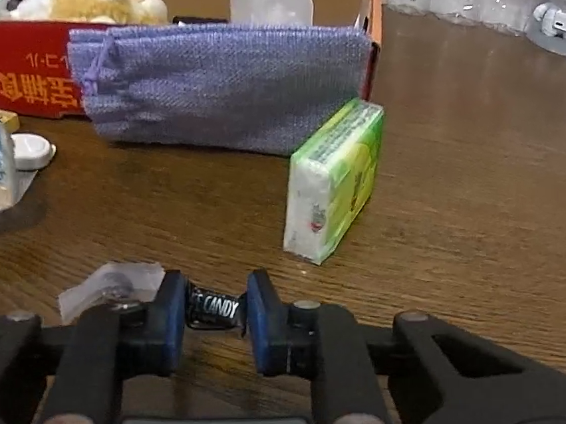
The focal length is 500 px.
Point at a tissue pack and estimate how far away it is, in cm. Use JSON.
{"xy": [338, 182], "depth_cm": 18.7}
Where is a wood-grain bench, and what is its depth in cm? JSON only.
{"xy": [514, 192], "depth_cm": 24.8}
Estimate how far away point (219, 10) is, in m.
0.472
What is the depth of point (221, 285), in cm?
19.9
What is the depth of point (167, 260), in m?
0.211
